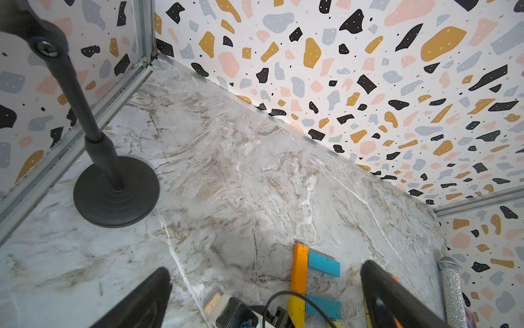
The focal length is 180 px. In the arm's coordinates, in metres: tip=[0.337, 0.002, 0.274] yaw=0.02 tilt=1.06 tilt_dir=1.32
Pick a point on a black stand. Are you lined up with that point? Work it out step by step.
Black stand: at (117, 188)
Spot straight below the gripper: (188, 283)
Error right in the image ≈ -0.133 m
Error up in the image ≈ 0.119 m
Image right, in the arm's axes = (cos(yaw), sin(yaw)) = (cos(0.02), sin(0.02)) = (1.000, 0.020)
Image up, in the arm's axes = (-sin(yaw), cos(yaw)) = (-0.020, 1.000)
Move = error right × image right + error up × image up = -0.133 × (1.000, 0.020) + 0.119 × (-0.020, 1.000) = (-0.135, 0.116) m
Target = tip + move = (0.337, 0.002) + (-0.135, 0.116) = (0.202, 0.118) m
Distance to move = √((-0.135)² + 0.116²) = 0.178 m
Lined up (within 0.02 m)? 0.178 ≥ 0.02, so no
